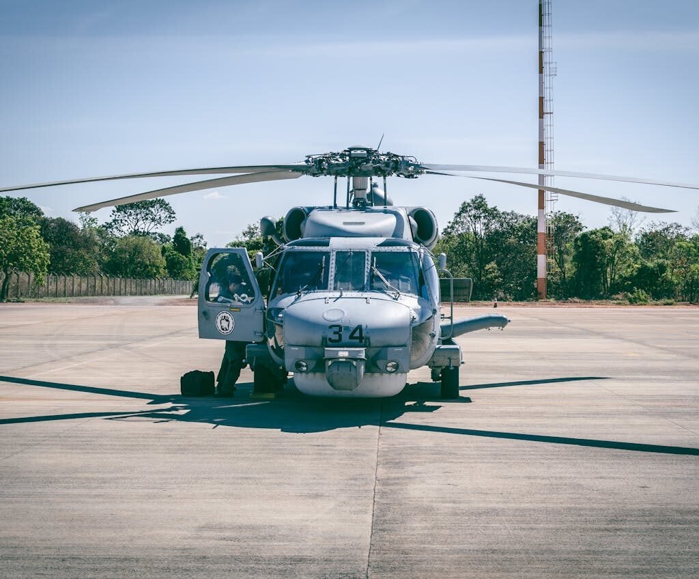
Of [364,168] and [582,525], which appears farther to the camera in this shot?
[364,168]

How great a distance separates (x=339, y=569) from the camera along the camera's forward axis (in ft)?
15.0

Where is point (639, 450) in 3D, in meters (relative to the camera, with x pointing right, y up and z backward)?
(3.06, -1.69, -7.98)

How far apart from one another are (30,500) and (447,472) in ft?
11.7

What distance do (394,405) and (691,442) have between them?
12.7 ft

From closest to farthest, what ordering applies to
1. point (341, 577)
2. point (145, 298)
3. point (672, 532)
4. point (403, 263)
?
point (341, 577) < point (672, 532) < point (403, 263) < point (145, 298)

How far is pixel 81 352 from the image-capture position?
61.4 ft

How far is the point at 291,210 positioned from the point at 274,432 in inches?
178

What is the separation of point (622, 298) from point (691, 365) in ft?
142

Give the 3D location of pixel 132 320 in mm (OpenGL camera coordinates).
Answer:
(-9320, -1331, -32469)

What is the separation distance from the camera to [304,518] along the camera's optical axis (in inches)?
219

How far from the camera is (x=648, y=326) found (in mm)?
29672

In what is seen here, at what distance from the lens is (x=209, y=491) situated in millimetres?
6270

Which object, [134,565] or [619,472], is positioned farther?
[619,472]

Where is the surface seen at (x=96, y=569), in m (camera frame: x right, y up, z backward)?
(-1.52, -1.69, -4.57)

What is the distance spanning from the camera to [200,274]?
36.4 feet

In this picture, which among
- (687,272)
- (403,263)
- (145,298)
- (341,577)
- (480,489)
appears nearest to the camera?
(341,577)

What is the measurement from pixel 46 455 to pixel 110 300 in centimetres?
5332

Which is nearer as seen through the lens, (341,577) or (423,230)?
(341,577)

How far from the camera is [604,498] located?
6113mm

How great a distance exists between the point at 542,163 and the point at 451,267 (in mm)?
15256

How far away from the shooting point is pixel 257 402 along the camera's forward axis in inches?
435

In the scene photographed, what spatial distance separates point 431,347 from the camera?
10.1 meters
